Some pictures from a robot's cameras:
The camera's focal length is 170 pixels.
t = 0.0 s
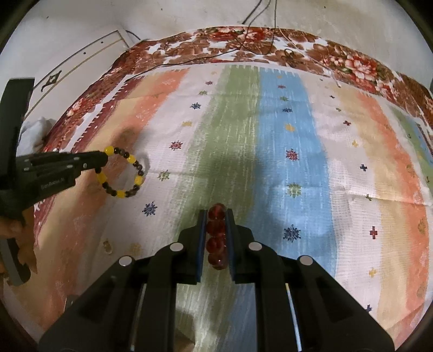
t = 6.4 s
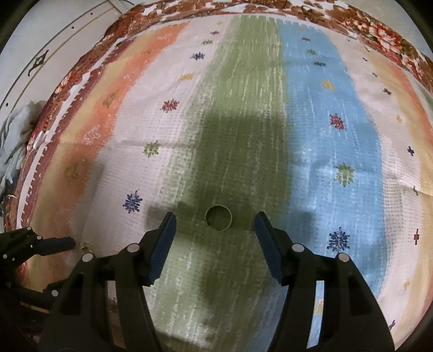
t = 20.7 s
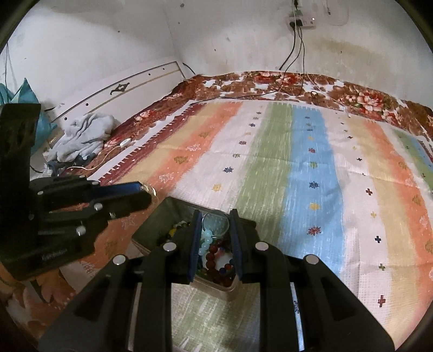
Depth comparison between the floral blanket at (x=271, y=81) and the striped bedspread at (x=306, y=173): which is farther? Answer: The floral blanket
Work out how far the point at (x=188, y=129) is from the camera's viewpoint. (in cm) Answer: 57.3 centimetres
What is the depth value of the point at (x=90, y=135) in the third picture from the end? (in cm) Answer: 34.6 centimetres
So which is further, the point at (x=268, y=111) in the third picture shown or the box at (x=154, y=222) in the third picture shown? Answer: The point at (x=268, y=111) in the third picture shown
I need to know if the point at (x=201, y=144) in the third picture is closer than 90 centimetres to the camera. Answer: Yes
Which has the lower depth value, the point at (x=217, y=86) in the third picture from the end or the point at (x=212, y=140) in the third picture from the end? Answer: The point at (x=212, y=140) in the third picture from the end
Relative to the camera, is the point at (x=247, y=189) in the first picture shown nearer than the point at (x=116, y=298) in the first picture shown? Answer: No
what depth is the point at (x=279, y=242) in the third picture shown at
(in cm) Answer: 22.6 centimetres
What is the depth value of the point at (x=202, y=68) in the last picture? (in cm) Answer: 112.6 centimetres
